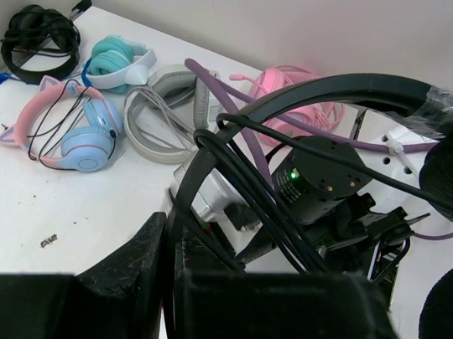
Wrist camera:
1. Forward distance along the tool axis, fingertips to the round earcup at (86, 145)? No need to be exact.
About 31 cm along the axis.
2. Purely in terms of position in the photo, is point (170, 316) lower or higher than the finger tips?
Point (170, 316) is lower in the photo.
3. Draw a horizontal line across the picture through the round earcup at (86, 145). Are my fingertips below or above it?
In the picture, the fingertips are below the round earcup at (86, 145).
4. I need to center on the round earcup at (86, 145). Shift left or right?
Easy: left.
